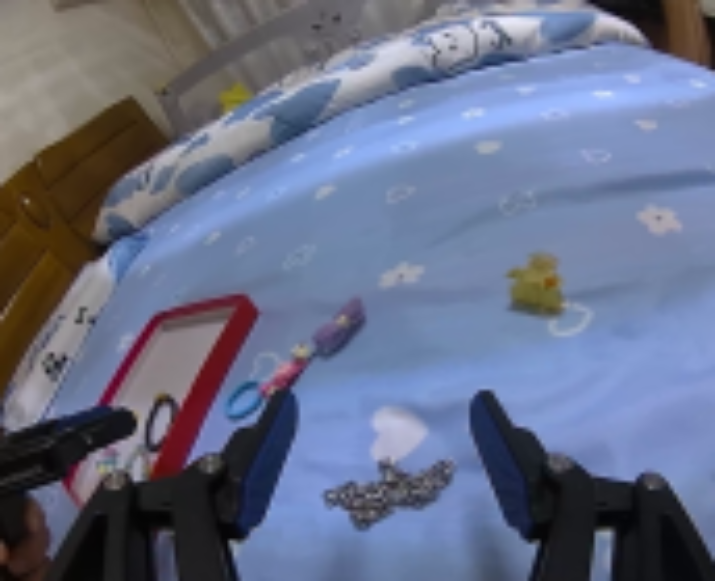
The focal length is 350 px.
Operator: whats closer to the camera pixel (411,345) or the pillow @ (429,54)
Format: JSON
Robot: {"result": "pixel (411,345)"}
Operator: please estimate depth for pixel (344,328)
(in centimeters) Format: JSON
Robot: {"result_cm": 27.6}
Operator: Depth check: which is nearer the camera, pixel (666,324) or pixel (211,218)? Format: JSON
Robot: {"result": "pixel (666,324)"}
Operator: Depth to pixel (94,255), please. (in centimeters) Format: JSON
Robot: {"result_cm": 105.2}
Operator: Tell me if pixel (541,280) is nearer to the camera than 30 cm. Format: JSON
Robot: {"result": true}
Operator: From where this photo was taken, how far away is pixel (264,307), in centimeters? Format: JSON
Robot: {"result_cm": 36.2}
